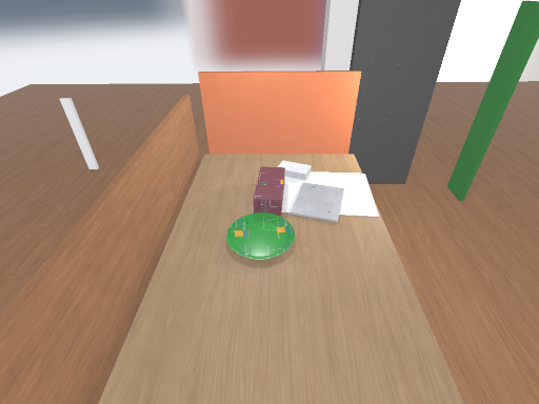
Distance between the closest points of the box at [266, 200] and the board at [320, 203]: 3cm
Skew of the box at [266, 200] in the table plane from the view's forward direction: 6 degrees
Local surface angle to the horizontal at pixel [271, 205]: 90 degrees
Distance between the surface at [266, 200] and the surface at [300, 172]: 27cm
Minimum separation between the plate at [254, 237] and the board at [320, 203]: 5cm
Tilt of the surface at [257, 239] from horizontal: 0 degrees
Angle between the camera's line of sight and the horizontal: 36 degrees
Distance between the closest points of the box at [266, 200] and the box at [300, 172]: 5cm
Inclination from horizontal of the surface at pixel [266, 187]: 0 degrees
